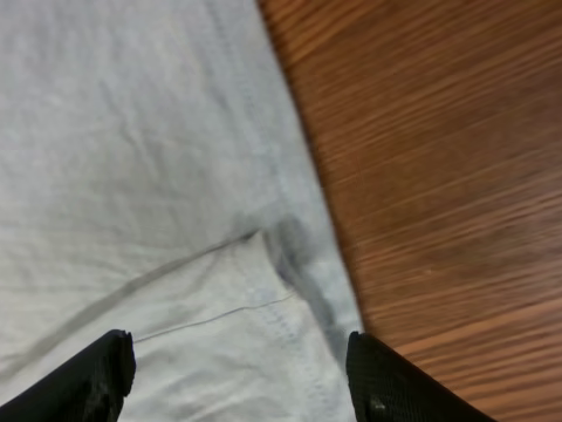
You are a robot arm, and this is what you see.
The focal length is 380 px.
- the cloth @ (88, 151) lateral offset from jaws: 7 cm left.
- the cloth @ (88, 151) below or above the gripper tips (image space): Above.
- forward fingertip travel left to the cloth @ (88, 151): 10 cm.
